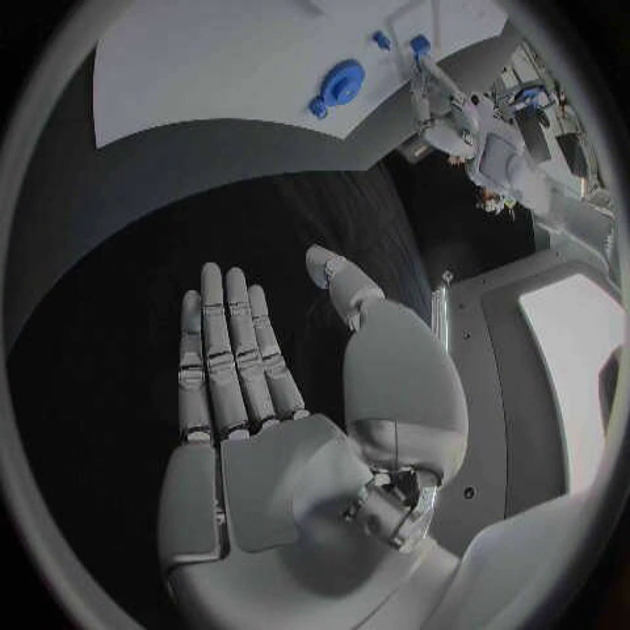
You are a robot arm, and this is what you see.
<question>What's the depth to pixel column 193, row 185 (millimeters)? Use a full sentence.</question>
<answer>Seen from the camera, pixel column 193, row 185 lies at a depth of 172 millimeters.</answer>
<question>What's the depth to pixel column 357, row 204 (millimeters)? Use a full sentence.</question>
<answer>Seen from the camera, pixel column 357, row 204 lies at a depth of 1179 millimeters.</answer>
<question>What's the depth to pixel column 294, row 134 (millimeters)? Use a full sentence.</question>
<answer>Seen from the camera, pixel column 294, row 134 lies at a depth of 215 millimeters.</answer>
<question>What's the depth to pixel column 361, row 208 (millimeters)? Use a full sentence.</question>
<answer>Seen from the camera, pixel column 361, row 208 lies at a depth of 1220 millimeters.</answer>
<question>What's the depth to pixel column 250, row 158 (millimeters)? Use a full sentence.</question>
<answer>Seen from the camera, pixel column 250, row 158 lies at a depth of 205 millimeters.</answer>
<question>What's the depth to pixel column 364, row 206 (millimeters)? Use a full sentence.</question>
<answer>Seen from the camera, pixel column 364, row 206 lies at a depth of 1254 millimeters.</answer>
